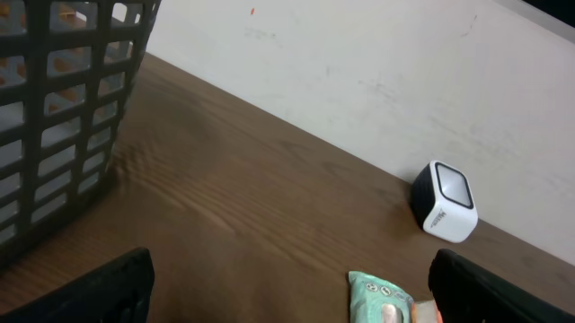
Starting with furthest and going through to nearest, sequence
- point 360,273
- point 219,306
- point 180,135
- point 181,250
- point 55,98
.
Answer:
point 180,135 > point 360,273 > point 181,250 > point 219,306 > point 55,98

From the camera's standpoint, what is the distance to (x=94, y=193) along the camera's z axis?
0.28 m

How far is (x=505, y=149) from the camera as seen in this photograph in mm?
563

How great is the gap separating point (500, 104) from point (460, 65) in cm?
10.9

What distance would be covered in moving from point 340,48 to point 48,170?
48.3 centimetres

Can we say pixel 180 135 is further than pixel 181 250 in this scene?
Yes

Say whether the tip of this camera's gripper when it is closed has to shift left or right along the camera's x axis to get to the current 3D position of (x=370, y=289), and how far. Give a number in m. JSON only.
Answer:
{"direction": "right", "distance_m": 0.084}

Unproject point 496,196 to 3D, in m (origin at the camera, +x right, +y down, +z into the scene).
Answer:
(0.437, 0.072, 0.611)

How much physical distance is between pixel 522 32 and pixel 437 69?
13.6 centimetres

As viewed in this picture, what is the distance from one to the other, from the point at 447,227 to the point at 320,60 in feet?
1.22

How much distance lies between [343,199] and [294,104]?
23.5 cm

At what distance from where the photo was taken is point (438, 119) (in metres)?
0.56

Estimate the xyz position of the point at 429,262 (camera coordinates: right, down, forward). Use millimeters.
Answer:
(206, 149, 428)

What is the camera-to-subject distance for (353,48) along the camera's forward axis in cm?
53.2

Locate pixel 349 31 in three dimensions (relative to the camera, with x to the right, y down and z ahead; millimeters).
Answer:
(108, -233, 520)

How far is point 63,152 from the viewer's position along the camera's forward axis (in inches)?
7.08

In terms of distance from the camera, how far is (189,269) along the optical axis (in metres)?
0.26

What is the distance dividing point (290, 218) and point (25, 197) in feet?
0.86

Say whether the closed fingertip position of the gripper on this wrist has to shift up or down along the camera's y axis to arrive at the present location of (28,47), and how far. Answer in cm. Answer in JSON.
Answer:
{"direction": "up", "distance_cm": 8.1}

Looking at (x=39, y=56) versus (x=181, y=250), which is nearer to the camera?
(x=39, y=56)

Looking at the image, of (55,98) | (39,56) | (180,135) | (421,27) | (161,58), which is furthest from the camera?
(161,58)

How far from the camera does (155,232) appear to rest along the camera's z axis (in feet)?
0.90

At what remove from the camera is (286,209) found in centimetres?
38.6

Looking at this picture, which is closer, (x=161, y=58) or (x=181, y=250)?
(x=181, y=250)

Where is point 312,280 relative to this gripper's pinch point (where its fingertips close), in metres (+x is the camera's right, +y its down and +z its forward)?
(0.025, 0.093, 0.215)

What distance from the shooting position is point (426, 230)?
490 mm

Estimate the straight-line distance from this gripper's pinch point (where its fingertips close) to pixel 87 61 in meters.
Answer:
0.15
